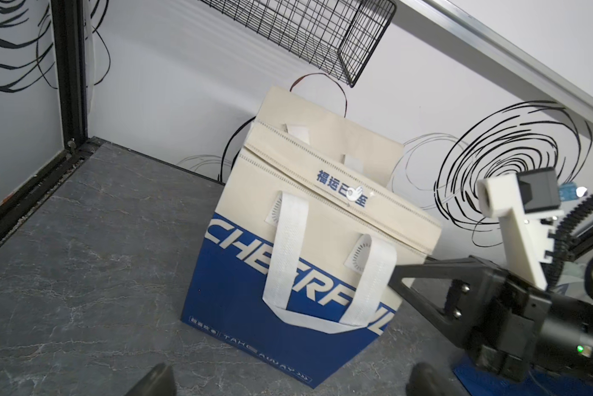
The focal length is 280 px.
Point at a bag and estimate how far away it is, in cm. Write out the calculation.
Location: (310, 234)
Endpoints: (213, 215), (396, 309)
Apparent span = √((396 - 213)² + (309 - 215)²) = 206 px
Actual span ≈ 19.1 cm
Distance from the camera = focal length · actual span / apparent span = 280 · 19.1 / 206 = 26.0 cm
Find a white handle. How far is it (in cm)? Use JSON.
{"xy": [293, 212], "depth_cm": 24.7}
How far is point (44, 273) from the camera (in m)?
0.344
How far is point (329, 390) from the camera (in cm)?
39.5
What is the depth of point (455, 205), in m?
0.703
